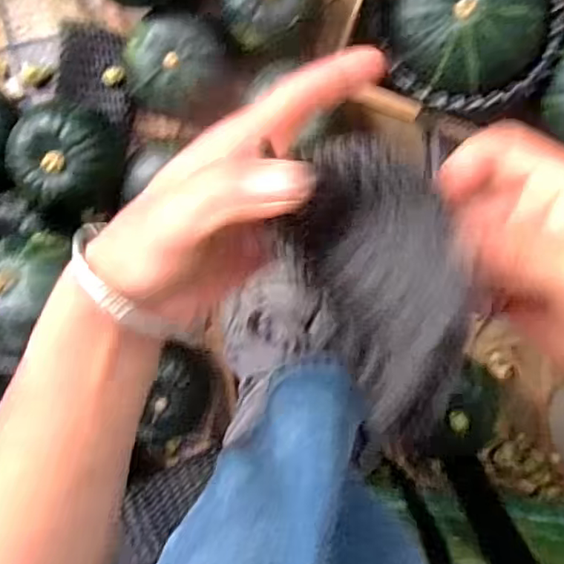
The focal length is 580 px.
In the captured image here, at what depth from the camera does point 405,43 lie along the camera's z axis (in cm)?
33.1

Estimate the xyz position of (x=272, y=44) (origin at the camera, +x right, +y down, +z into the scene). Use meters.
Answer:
(-0.007, -0.200, 0.459)

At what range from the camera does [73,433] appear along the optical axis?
267 mm

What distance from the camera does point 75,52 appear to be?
0.48 metres

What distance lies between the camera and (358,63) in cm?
24.5

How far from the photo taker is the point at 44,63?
504mm

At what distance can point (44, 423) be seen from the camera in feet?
0.85

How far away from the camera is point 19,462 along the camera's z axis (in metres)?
0.27

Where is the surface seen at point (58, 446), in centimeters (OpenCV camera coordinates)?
(-9.7, 6.9, 26.6)

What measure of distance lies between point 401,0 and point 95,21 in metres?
0.30

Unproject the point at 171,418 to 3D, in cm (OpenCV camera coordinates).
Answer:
(-9.6, 11.3, 52.6)

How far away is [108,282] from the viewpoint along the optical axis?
23.8 centimetres

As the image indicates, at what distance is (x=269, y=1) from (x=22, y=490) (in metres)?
0.36

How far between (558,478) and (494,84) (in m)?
0.39

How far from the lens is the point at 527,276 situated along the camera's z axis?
22.8 centimetres

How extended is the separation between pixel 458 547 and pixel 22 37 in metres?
0.57
